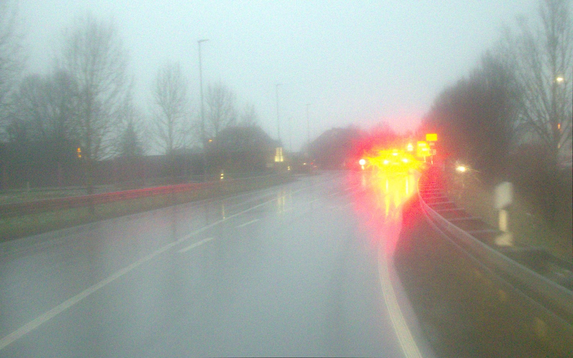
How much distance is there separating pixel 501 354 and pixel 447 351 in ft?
1.43

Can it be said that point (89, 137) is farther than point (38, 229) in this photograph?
Yes

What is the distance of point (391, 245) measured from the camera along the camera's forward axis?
1766cm

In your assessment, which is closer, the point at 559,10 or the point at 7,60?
the point at 559,10

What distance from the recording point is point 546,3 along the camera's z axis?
80.7ft

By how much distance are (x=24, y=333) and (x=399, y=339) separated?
10.5ft

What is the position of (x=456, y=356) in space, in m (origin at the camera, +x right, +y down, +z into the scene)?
(1.37, 1.43, 8.17)

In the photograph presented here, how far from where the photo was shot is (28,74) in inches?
1058

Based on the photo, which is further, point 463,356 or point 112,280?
point 112,280

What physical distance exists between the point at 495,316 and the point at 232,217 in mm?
43104

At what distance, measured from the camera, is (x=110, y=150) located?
136ft

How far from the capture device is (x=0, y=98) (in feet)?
87.6

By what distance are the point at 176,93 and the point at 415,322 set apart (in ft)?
157

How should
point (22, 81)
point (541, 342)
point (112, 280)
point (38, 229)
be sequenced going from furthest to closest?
1. point (22, 81)
2. point (38, 229)
3. point (112, 280)
4. point (541, 342)

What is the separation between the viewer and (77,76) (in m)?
41.1

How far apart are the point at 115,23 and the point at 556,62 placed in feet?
70.5

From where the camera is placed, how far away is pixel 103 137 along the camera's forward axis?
41606 mm

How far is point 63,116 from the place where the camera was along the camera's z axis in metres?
41.0

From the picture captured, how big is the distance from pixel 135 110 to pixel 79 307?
3200cm

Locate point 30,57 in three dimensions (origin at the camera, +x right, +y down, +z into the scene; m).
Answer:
(-6.86, -3.17, 27.64)

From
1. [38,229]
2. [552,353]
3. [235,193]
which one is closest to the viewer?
[552,353]

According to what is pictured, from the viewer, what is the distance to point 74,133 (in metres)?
41.4

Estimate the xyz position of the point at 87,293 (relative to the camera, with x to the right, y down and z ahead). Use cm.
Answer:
(-218, 130, 1133)
